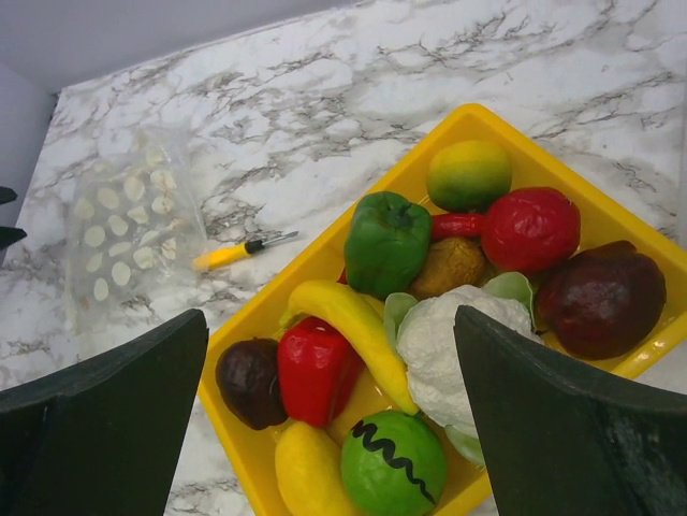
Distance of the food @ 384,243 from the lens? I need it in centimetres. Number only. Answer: 33.1
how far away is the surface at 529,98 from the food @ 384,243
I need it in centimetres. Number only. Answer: 23.4
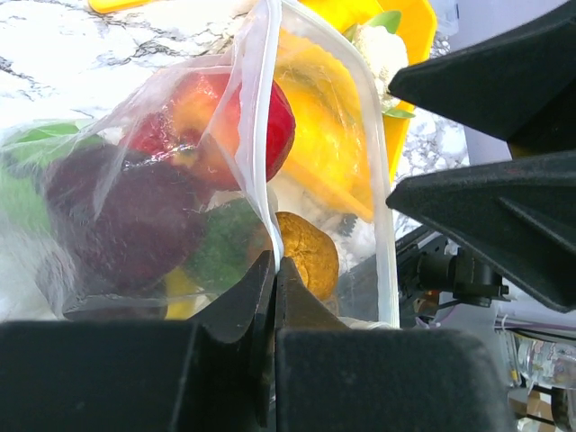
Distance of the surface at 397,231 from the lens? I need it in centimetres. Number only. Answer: 58.4
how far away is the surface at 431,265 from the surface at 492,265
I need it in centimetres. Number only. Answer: 48.2
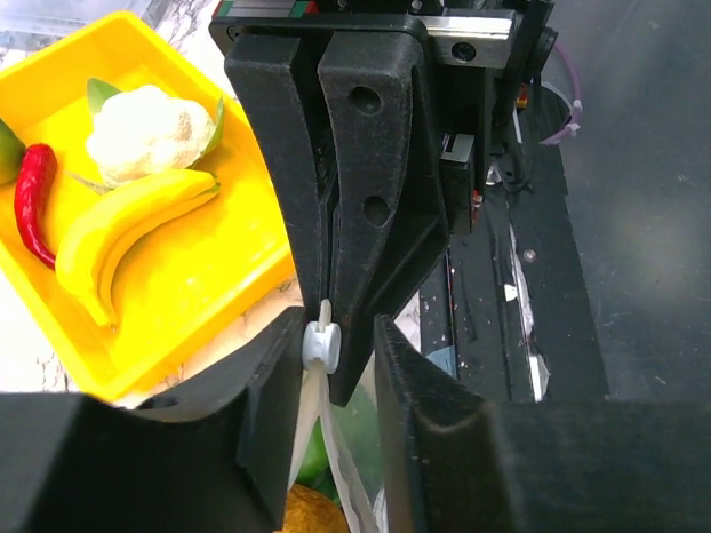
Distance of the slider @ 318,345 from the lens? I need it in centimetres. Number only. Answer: 14.4
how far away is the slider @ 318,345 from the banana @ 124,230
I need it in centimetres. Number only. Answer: 30.7
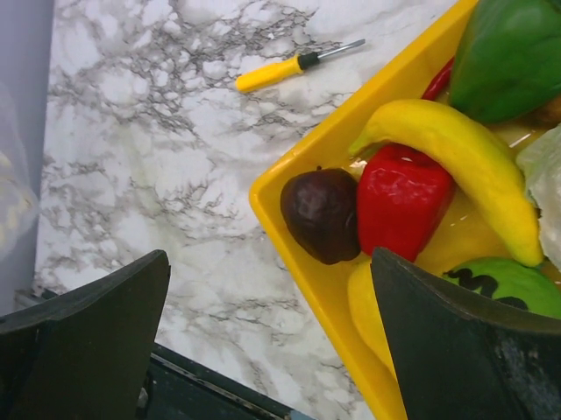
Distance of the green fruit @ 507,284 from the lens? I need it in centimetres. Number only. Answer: 21.0
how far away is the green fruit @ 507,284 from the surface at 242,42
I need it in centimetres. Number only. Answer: 35.7
